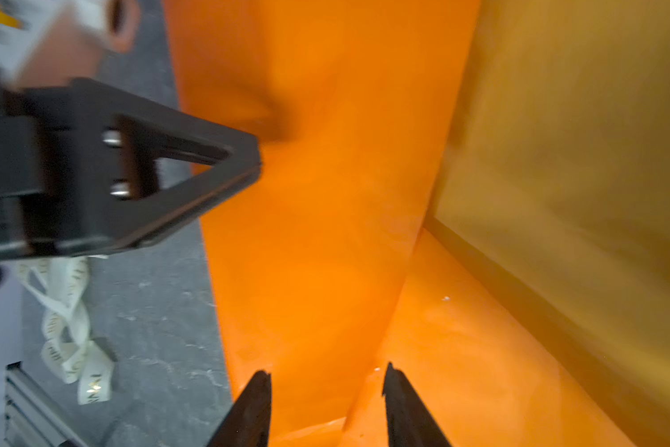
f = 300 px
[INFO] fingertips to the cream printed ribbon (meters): 0.382
